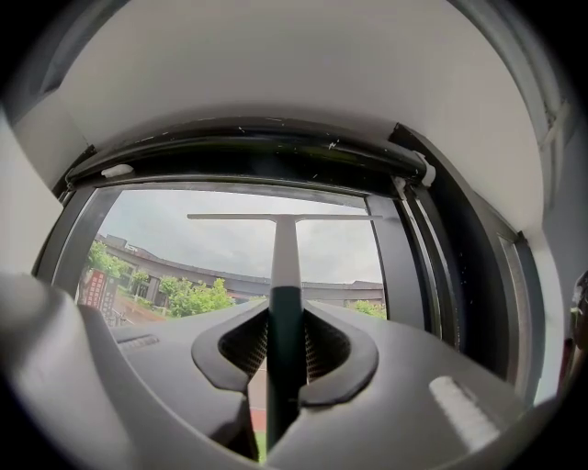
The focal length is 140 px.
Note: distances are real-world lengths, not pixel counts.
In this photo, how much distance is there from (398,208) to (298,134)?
0.472 ft

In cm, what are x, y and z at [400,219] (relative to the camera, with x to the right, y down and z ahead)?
(13.2, -1.4, 14.1)

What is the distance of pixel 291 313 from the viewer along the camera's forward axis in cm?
8.2

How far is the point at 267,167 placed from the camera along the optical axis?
127 mm

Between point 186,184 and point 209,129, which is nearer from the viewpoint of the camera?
point 209,129

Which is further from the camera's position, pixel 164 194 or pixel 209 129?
pixel 164 194

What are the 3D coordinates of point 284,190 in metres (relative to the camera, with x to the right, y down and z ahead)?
(-0.008, -0.065, 0.214)

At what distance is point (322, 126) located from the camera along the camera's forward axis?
115 mm

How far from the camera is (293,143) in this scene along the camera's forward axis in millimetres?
120

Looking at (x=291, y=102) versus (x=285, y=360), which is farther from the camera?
(x=291, y=102)

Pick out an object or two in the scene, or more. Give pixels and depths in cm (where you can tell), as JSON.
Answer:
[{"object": "window glass", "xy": [212, 242]}, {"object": "thin T-shaped blade", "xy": [285, 218]}, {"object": "squeegee", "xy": [285, 275], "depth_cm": 9.7}]

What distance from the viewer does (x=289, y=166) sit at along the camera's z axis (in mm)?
130

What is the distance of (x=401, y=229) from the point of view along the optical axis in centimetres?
13.6

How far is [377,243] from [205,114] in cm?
37.4

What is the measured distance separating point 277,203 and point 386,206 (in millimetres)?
158

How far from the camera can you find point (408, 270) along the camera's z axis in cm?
12.0

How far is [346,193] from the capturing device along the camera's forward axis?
215mm
